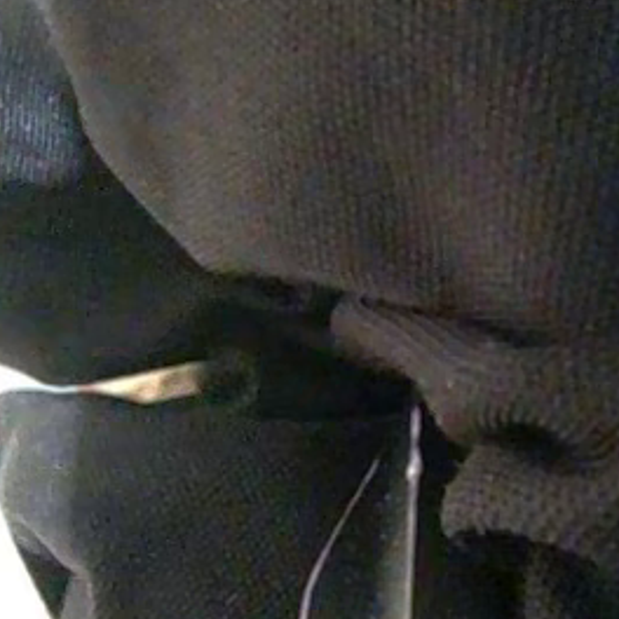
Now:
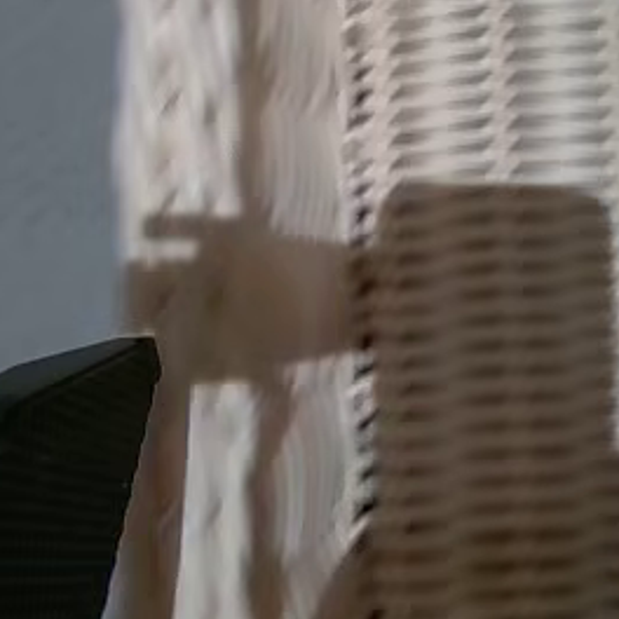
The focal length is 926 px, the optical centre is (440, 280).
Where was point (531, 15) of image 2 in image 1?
out of view
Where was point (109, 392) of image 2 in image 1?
on the gripper
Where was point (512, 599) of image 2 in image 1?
out of view
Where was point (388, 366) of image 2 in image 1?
out of view
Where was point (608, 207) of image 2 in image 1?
out of view
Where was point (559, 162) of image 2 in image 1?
out of view
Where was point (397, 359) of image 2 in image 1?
out of view
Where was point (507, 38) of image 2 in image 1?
out of view
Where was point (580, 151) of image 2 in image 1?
out of view
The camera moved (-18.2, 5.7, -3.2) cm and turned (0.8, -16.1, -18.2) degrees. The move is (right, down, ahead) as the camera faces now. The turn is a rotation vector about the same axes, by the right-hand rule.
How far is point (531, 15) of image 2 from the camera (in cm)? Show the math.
Match in image 1: out of view, so can't triangulate
Estimated depth ≈ 19.8 cm
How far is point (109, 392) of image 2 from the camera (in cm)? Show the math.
Match in image 1: it moves with the camera, so can't triangulate
Estimated depth ≈ 9.6 cm
